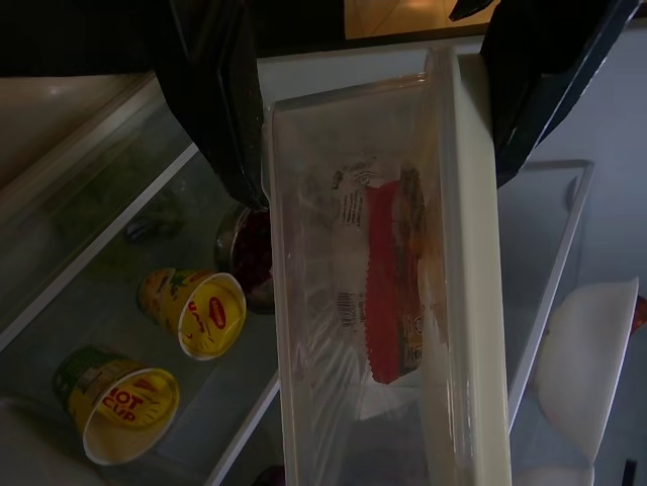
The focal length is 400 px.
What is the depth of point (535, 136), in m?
0.077
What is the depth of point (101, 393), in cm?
36.1
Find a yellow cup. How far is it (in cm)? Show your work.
Pixel: (198, 306)
Endpoints: (162, 269), (235, 340)
Span in the image = √((235 − 162)² + (340 − 269)²) = 102 px
Physical span ≈ 12.0 cm
Distance from the camera = focal length × physical span ÷ span in the image = 400 × 12.0 ÷ 102 = 47.1 cm
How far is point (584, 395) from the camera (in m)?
0.298
